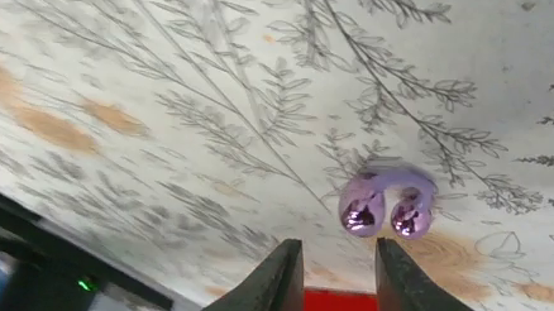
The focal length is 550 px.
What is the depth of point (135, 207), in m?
0.259
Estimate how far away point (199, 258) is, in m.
0.316
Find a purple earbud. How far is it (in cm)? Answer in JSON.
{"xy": [364, 192], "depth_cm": 16.3}
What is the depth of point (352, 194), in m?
0.166
